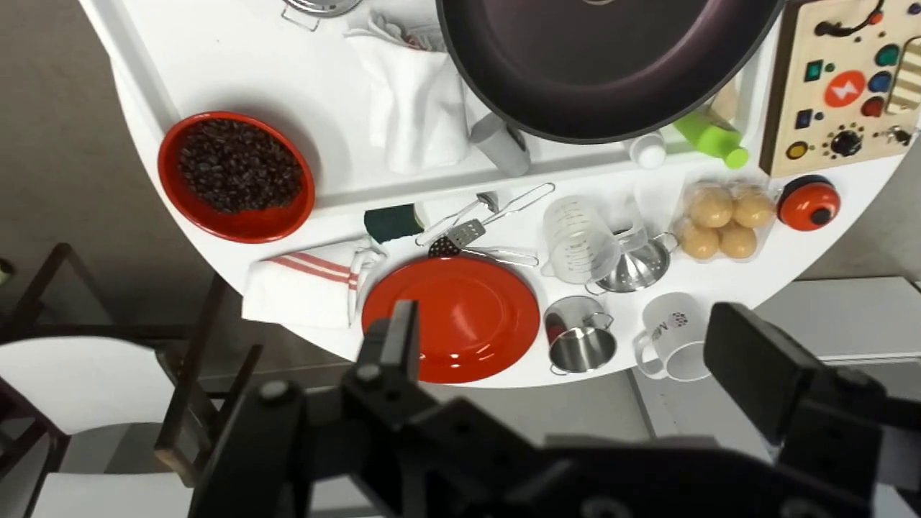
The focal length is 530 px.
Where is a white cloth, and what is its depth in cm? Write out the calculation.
Location: (305, 283)
Endpoints: (305, 250), (323, 327)
Apparent size = √((323 - 305)² + (327 - 250)²) = 79 px
Real size ≈ 11.1 cm
Distance from the camera = focal length · real size / apparent size = 530 · 11.1 / 79 = 74.5 cm
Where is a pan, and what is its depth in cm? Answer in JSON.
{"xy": [590, 69], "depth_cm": 55.7}
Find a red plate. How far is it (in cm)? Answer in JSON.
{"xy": [478, 304], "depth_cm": 74.5}
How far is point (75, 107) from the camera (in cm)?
132.6
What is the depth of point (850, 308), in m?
1.581
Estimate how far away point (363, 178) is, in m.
0.638
